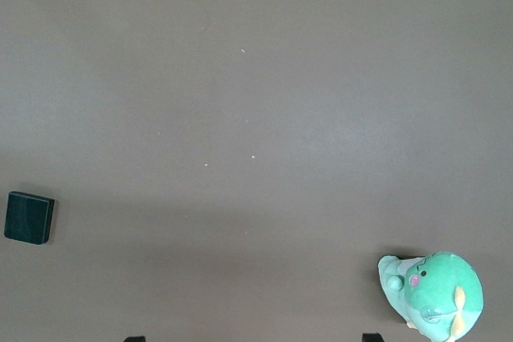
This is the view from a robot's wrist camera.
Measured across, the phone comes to 8 cm.
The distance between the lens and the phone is 64 cm.
